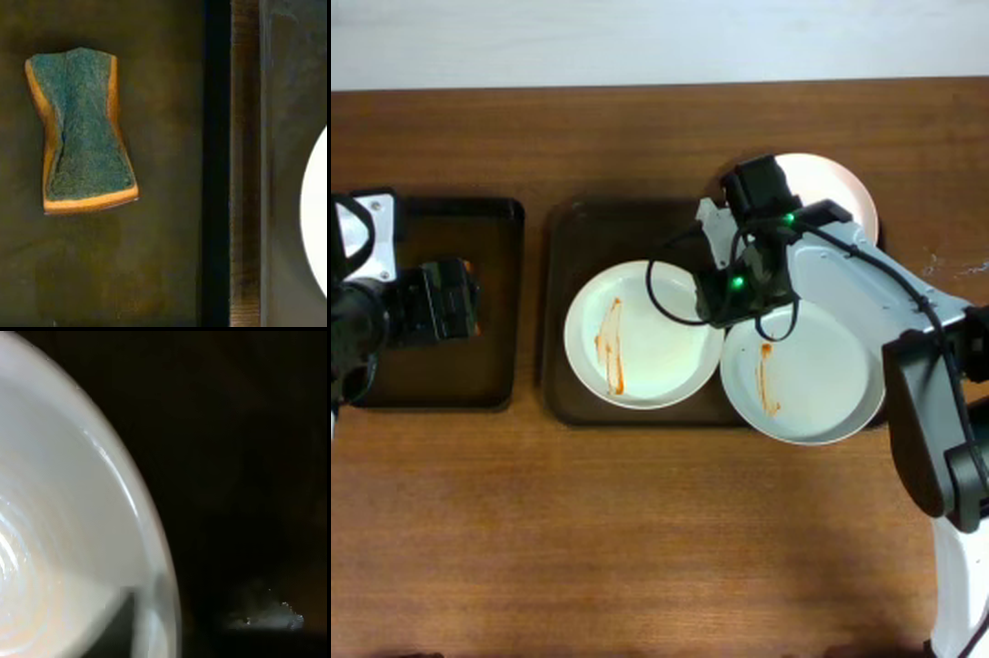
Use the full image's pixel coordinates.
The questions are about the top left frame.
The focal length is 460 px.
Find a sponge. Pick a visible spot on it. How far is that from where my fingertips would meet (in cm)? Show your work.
Where the fingertips would meet: pixel (186, 318), depth ≈ 9.5 cm
Sponge: pixel (82, 132), depth ≈ 26.8 cm
Ahead = object depth - fingertip depth = 26.8 - 9.5 = 17.3 cm
Right of the fingertips ≈ -6.3 cm
Down from the fingertips ≈ -4.8 cm
Distance = √(ahead² + right² + down²) = √(17.3² + (-6.3)² + (-4.8)²) = 19.0 cm
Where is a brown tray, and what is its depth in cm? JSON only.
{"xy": [282, 113], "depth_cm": 32.5}
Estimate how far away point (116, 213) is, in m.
0.29
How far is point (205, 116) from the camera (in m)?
0.31
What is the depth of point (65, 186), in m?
0.26
